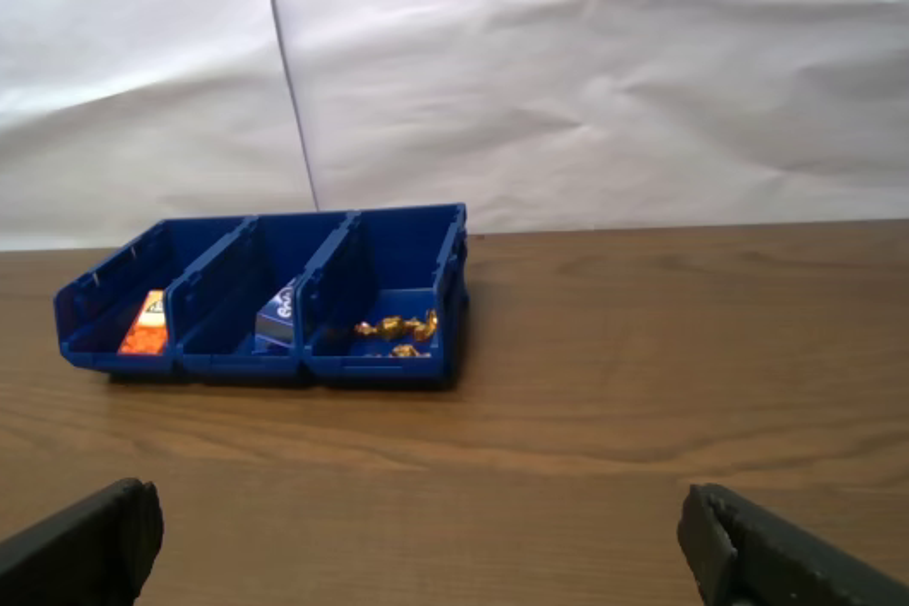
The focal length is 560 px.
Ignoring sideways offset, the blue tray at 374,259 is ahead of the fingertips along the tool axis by 0.39 metres.
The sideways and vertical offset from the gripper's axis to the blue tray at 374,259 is 0.05 metres to the left and 0.12 metres down.
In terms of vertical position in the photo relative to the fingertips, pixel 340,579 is further down.
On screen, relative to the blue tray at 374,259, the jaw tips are lower.
